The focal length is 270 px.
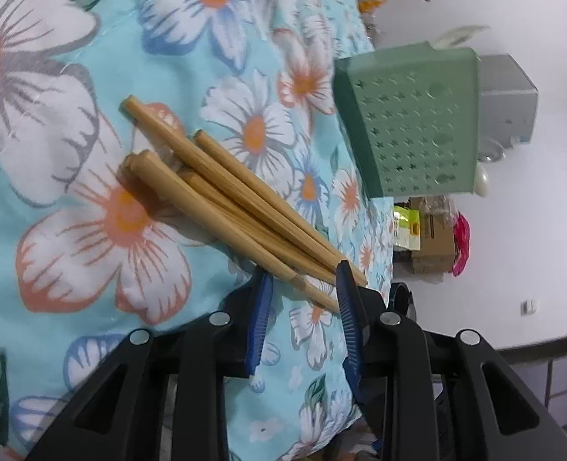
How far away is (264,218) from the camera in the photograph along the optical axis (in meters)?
0.109

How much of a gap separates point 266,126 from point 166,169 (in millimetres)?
63

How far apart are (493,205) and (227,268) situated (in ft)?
7.343

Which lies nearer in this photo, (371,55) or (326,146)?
(326,146)

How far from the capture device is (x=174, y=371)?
6.6cm

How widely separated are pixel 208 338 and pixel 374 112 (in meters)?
0.238

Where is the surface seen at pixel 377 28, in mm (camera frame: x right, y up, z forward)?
(746, 1634, 1616)

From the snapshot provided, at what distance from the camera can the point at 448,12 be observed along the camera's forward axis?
1281mm

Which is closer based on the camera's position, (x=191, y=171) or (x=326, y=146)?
(x=191, y=171)

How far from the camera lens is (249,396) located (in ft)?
0.326

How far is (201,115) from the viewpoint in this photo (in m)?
0.083

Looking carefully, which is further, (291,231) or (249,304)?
(291,231)

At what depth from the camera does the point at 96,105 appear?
48 mm

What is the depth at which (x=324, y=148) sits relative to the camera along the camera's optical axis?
184mm

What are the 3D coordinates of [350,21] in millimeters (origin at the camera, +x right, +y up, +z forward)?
(85, 274, 266)

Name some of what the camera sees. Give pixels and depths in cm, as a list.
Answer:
- holder [413, 122]: 22.2 cm

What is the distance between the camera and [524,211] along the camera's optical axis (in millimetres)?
1434

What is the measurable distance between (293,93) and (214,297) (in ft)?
0.381
